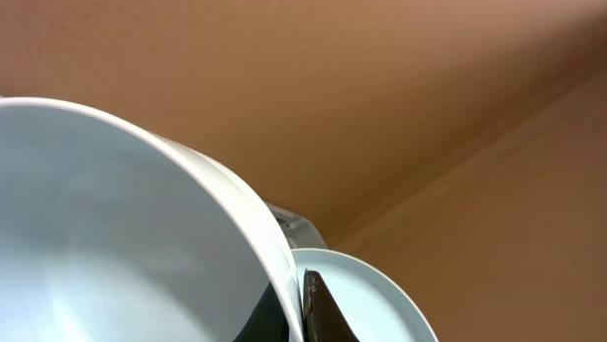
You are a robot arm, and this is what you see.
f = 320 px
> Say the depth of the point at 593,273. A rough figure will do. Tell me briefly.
The point at 593,273 is at a depth of 427 mm.
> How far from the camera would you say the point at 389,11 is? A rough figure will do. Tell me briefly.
The distance between the lens and the point at 389,11 is 265 mm.
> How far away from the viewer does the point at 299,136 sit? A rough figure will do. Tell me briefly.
The point at 299,136 appears at a camera distance of 343 mm.
